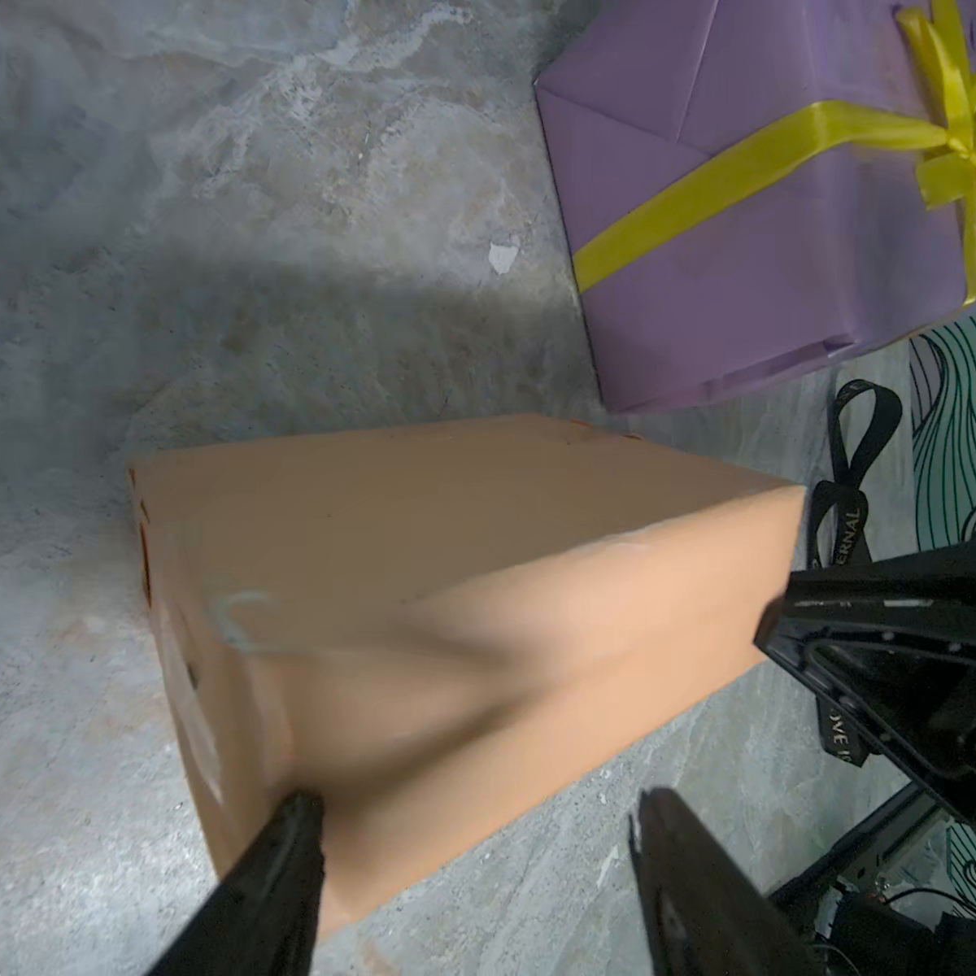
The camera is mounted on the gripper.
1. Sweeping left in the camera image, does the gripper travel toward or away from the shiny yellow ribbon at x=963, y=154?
away from
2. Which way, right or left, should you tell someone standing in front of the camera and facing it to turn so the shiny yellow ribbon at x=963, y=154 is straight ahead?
left
